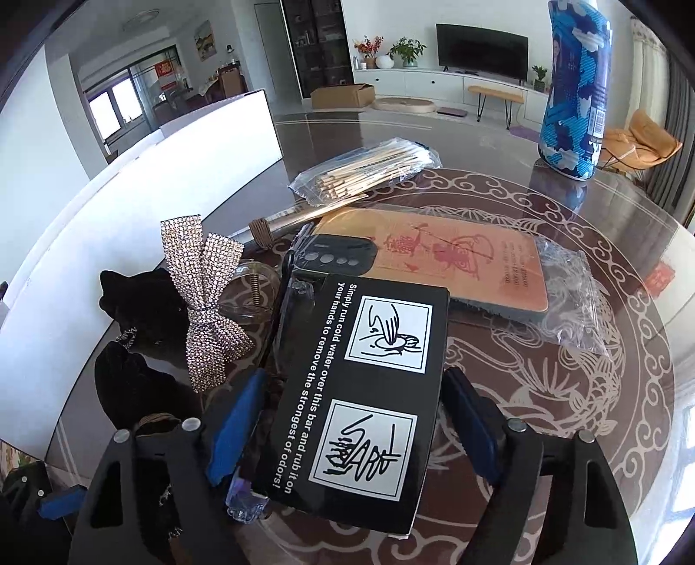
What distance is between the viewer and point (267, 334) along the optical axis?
0.149 meters

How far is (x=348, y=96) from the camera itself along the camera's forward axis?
7.026ft

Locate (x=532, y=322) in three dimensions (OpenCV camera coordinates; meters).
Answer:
(0.106, 0.014, 0.131)

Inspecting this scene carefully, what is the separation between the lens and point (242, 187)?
0.907 ft

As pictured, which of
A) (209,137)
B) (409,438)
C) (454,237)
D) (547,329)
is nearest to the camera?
(409,438)

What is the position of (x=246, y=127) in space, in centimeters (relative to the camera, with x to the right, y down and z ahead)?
(-11.9, -19.4, 24.1)

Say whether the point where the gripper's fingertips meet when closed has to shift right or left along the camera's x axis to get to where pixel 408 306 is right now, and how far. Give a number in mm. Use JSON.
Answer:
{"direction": "right", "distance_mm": 22}

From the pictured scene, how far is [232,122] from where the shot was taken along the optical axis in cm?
22.1

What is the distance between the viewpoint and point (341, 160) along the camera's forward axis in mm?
212

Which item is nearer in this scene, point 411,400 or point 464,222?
point 411,400

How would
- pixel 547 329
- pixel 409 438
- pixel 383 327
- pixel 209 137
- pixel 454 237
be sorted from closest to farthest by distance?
pixel 409 438 < pixel 383 327 < pixel 547 329 < pixel 454 237 < pixel 209 137

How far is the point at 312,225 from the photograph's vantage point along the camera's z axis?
18.7cm

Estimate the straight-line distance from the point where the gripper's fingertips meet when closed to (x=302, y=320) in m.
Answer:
0.044

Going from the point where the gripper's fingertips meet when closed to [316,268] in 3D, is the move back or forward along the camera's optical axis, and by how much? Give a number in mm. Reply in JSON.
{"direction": "forward", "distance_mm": 31}

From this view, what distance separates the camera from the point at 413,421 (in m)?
0.081

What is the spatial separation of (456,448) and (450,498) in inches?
0.96

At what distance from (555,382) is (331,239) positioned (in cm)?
16.2

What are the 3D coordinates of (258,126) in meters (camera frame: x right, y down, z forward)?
(-0.110, -0.203, 0.254)

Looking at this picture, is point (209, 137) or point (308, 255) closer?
point (308, 255)

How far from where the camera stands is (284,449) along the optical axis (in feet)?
0.262

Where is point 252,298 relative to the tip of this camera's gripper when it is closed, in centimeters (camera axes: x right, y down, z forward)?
(-6.6, -3.7, 3.6)

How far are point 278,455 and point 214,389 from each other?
75 millimetres

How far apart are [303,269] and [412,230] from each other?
75mm

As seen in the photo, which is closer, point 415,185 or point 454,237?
point 454,237

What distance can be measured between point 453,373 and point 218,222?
0.808ft

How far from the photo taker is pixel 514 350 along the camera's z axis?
0.405 ft

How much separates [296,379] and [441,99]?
2.846m
